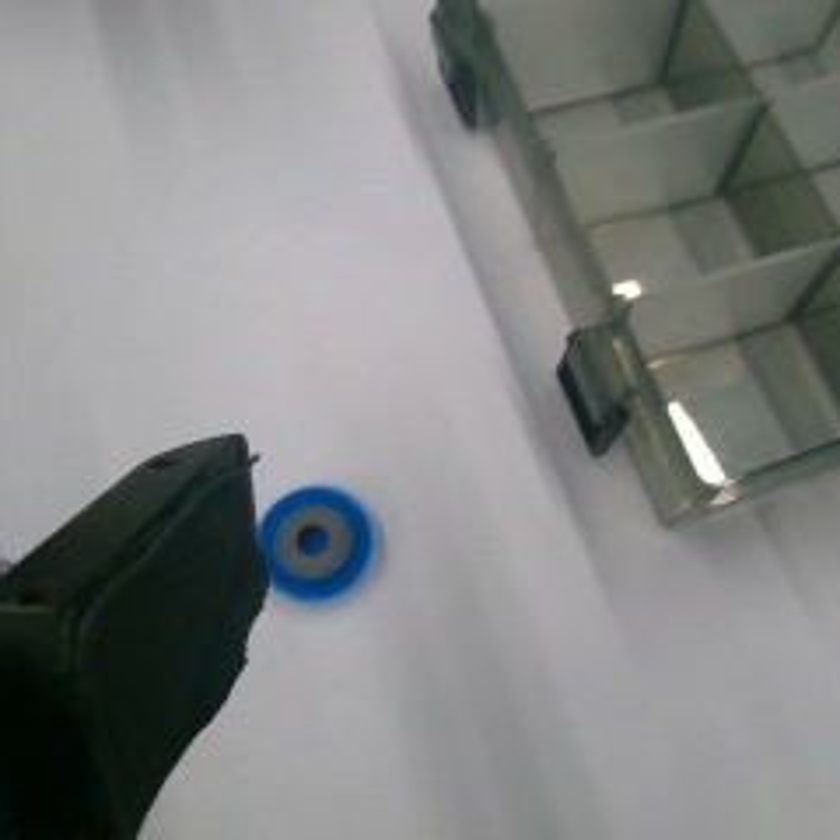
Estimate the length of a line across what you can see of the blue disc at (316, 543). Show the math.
True size ~ 2.8 cm
Endpoints: (316, 488), (316, 600)
Size in the image = 600 - 488 = 112 px
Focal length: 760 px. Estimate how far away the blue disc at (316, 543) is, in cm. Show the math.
Distance = focal length * true size / size in the image = 760 * 2.8 / 112 = 19.0 cm
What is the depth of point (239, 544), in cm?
8.6
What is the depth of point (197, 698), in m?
0.08
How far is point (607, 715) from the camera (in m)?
0.18
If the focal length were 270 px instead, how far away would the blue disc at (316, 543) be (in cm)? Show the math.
Distance = focal length * true size / size in the image = 270 * 2.8 / 112 = 6.8 cm
